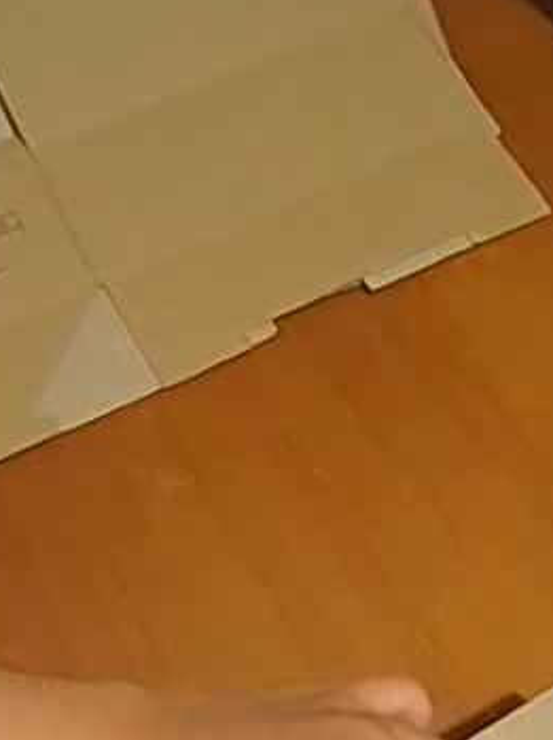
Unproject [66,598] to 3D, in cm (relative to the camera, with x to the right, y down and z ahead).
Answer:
(-10.5, 11.4, 60.8)

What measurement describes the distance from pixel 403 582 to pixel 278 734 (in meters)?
0.24

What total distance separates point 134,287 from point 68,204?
0.07 m

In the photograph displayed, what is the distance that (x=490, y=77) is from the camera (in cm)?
83.4

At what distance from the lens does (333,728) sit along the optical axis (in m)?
0.40

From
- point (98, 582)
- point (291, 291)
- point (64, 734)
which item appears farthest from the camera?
point (291, 291)

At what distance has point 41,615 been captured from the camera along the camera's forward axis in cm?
60.4

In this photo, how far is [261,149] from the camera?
2.461 feet

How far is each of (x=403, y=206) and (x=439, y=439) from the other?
6.25 inches

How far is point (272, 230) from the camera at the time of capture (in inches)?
28.78

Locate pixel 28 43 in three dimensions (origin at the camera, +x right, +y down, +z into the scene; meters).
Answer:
(-0.153, -0.201, 0.746)

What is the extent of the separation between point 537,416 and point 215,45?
1.015 feet

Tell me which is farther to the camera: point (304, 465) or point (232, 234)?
point (232, 234)

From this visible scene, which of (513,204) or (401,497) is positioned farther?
(513,204)

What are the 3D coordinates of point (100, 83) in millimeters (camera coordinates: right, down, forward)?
(-109, -178, 755)

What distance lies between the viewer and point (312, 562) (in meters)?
0.63

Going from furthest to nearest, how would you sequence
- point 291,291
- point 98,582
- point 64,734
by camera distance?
point 291,291, point 98,582, point 64,734

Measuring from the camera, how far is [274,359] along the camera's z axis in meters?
0.69

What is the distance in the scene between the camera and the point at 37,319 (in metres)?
0.70

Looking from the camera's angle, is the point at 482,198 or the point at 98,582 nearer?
the point at 98,582

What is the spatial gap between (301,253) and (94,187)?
132 millimetres

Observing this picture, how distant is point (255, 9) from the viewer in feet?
2.56

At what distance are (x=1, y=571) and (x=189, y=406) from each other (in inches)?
5.35
